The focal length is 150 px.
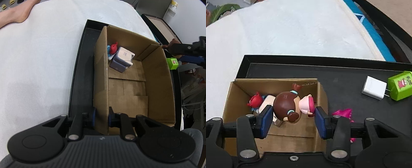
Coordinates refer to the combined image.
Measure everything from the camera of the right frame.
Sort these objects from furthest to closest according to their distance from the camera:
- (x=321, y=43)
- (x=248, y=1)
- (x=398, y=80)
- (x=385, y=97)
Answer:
(x=248, y=1) → (x=321, y=43) → (x=385, y=97) → (x=398, y=80)

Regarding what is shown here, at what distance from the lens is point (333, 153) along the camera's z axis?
6.1 cm

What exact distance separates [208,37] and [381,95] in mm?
535

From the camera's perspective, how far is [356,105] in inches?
12.33

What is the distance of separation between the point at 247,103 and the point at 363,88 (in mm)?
234

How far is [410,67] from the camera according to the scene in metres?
0.31

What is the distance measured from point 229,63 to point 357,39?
0.35 meters

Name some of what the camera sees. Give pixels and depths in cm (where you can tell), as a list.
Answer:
- cardboard box [323,99]: 23.7 cm
- white mattress [279,34]: 40.4 cm
- black tray [342,76]: 34.1 cm
- green cube [403,85]: 27.1 cm
- white charger [374,90]: 30.1 cm
- pink toy [342,113]

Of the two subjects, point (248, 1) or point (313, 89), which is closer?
point (313, 89)

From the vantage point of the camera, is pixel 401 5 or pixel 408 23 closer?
pixel 408 23

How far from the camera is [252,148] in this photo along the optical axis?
0.06 metres

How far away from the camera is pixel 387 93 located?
0.32m

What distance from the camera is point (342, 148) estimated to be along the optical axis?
0.212ft

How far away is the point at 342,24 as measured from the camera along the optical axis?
0.40 meters

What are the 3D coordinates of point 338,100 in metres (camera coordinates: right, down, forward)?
(0.062, 0.034, 0.321)

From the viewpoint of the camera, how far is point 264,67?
14.54 inches

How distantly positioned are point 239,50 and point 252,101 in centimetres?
20.0

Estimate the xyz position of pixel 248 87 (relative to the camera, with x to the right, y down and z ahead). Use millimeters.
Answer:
(-106, 6, 259)
